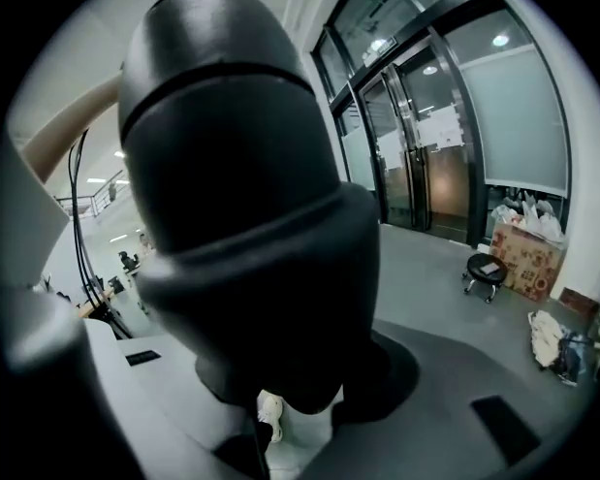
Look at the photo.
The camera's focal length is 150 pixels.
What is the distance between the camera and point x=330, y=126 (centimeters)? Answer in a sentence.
From the viewpoint of this photo, point x=330, y=126 is 290.6 centimeters away.
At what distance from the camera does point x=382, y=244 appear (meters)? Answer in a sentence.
Along the camera's viewing axis, point x=382, y=244 is 1.919 meters out.
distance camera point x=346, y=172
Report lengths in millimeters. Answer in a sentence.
From the lens, point x=346, y=172 is about 3265 millimeters away.
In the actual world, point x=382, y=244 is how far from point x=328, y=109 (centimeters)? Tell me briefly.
Straight-line distance, point x=382, y=244 to point x=328, y=109: 333.1 centimeters.
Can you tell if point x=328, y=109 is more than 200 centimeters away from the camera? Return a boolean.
True
